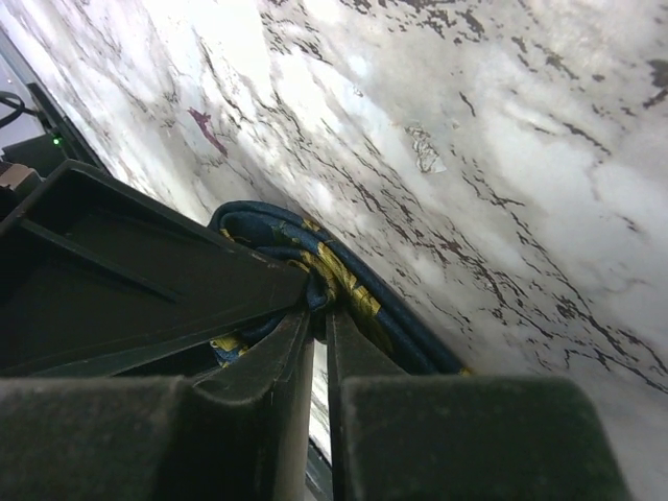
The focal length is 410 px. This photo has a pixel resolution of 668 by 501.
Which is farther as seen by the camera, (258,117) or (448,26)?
(258,117)

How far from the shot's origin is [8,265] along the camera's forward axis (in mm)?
112

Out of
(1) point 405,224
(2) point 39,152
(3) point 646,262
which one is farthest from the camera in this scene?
(2) point 39,152

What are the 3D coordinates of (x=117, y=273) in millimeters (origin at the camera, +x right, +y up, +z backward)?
(-65, -6, -120)

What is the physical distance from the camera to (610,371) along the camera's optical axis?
79 millimetres

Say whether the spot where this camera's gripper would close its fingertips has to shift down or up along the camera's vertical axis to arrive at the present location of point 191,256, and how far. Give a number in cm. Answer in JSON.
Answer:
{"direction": "up", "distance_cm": 1.8}

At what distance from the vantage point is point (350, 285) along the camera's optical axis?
5.13 inches

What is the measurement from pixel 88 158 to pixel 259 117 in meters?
0.408

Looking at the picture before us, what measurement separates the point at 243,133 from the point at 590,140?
0.112 metres

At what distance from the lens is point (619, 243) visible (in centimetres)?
6.6

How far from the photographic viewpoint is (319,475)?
0.356 metres

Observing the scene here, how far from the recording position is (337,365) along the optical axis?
0.085 meters

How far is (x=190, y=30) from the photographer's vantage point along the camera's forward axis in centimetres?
13.7

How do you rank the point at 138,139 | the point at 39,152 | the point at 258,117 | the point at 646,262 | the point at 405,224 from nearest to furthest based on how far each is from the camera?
1. the point at 646,262
2. the point at 405,224
3. the point at 258,117
4. the point at 138,139
5. the point at 39,152

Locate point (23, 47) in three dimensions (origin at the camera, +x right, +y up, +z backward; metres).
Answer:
(-0.318, 0.208, -0.411)

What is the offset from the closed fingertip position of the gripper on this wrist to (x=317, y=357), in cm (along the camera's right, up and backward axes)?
(-0.4, -3.3, -5.7)

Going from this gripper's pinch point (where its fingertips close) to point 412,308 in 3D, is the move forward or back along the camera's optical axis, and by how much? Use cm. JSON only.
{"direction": "back", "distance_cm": 2.9}

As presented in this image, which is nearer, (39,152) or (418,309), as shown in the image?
(418,309)

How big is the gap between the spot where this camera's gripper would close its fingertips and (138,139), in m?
0.184

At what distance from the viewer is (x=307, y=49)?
3.89 inches

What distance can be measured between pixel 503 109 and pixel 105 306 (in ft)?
0.381

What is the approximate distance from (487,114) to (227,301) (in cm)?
9.1

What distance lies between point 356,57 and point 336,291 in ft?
0.237

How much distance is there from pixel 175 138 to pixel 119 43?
0.167 feet

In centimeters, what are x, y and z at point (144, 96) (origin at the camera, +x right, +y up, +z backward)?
(-9.7, 7.9, -20.6)

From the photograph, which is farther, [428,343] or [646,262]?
[428,343]

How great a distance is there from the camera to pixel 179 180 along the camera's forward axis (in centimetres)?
23.3
